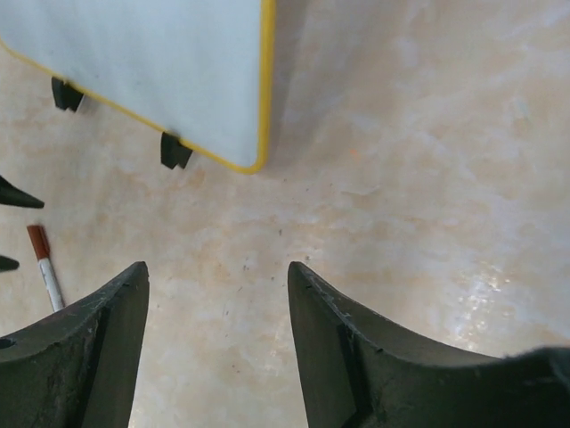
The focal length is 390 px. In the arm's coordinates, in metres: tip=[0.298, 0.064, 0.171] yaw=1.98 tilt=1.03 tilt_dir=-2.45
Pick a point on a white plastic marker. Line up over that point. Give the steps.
White plastic marker: pixel (36, 229)
Where the gripper would land: (309, 263)
Offset right in the picture ≈ -0.290 m
Offset up in the picture ≈ 0.033 m
Picture right, in the arm's axes = (cos(yaw), sin(yaw)) = (cos(1.98), sin(1.98)) = (-0.398, 0.917)
Picture up, in the arm's axes = (-sin(yaw), cos(yaw)) = (-0.917, -0.398)
Move = offset right · picture right + offset up · picture up = -0.290 · (-0.398, 0.917) + 0.033 · (-0.917, -0.398) = (0.085, -0.279) m
Target = tip + move = (0.298, 0.064) + (0.085, -0.279) = (0.383, -0.215) m
Length of the move = √(0.085² + (-0.279)²) = 0.292 m
Lined up already (within 0.02 m)? 0.292 ≥ 0.02, so no
